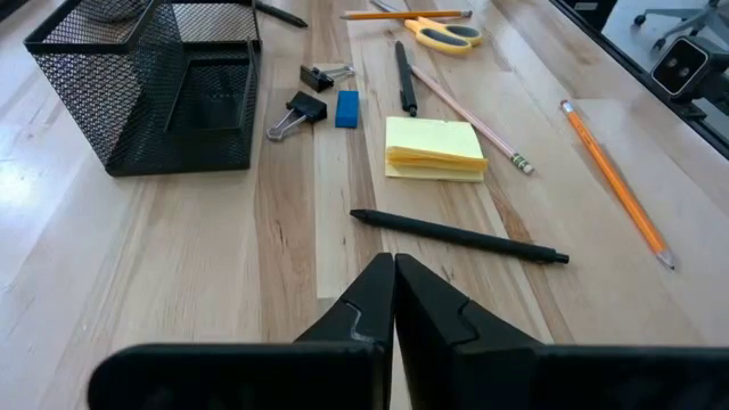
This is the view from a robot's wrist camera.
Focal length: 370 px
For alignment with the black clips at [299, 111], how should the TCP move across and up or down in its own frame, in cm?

left: 7.2 and up: 2.5

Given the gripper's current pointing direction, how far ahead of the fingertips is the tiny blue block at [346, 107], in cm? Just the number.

24.9

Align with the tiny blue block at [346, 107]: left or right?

left

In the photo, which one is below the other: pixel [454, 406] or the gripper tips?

pixel [454, 406]

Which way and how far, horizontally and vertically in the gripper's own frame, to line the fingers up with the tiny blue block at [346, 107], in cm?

left: 3.0 and up: 2.7

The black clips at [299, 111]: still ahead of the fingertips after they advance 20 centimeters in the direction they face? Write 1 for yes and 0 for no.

1

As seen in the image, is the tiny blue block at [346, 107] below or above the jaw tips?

above

